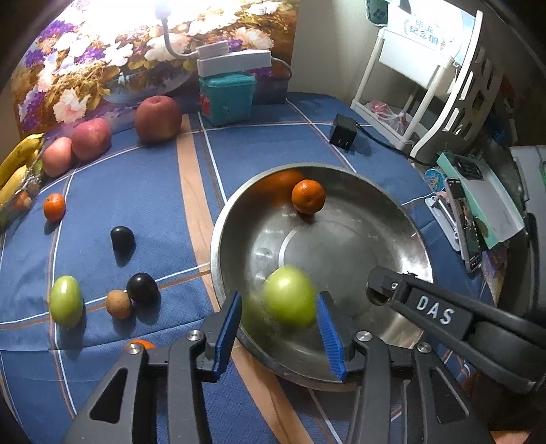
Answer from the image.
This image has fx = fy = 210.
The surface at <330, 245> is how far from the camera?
around 21.9 cm
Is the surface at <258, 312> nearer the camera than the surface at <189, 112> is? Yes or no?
yes
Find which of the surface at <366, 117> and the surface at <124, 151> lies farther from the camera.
the surface at <366, 117>
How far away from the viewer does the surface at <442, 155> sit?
around 31.6 cm
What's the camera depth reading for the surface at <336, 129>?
around 29.9 cm
